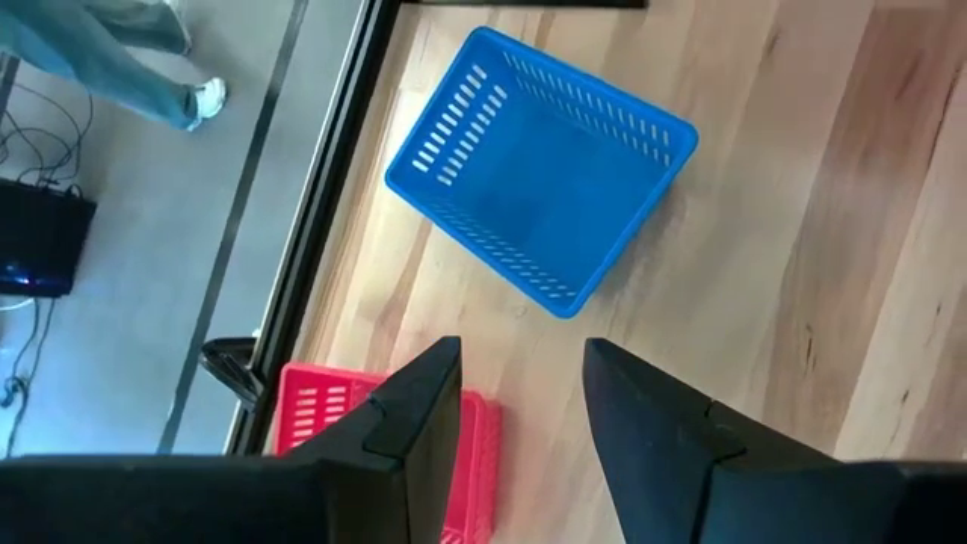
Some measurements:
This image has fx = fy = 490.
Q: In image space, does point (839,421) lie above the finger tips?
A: No.
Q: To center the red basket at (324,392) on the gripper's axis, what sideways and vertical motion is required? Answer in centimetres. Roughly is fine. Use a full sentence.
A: Move the gripper 13 centimetres to the left and 14 centimetres down.
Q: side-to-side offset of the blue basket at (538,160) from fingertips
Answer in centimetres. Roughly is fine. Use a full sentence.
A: To line the gripper up with the blue basket at (538,160), it needs to move 2 centimetres to the right.
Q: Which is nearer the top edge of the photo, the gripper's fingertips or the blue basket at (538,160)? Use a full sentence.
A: The blue basket at (538,160) is closer to the top edge than the gripper's fingertips.
